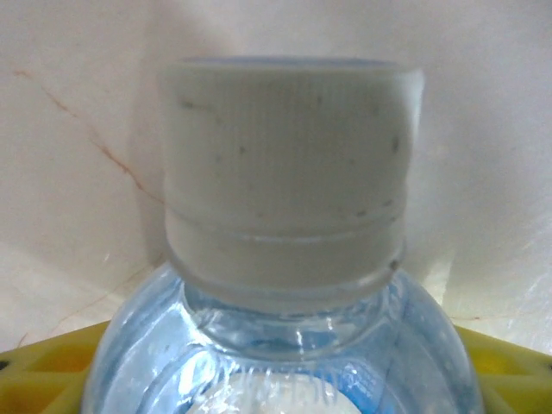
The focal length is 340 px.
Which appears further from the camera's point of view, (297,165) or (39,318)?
(39,318)

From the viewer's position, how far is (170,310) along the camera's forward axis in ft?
0.264

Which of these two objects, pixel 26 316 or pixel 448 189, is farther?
pixel 26 316

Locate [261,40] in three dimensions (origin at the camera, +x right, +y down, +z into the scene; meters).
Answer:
(-0.002, -0.033, 0.066)

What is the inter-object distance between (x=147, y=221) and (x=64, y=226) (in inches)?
0.92

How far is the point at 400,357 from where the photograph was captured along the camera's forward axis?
7.5 cm

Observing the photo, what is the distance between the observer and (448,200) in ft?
0.249

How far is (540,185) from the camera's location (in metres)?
0.073

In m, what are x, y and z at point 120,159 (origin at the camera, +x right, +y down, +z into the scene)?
(-0.036, -0.011, 0.080)

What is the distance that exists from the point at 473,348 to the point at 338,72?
0.064m

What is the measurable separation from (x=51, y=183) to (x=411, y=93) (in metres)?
0.087

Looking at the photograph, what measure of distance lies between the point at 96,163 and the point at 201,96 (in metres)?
0.032

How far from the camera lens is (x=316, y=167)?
2.86 inches

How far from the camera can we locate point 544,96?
65 mm

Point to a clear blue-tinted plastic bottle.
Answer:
(285, 172)

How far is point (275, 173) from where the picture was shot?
0.243 feet

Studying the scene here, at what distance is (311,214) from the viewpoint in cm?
7.7
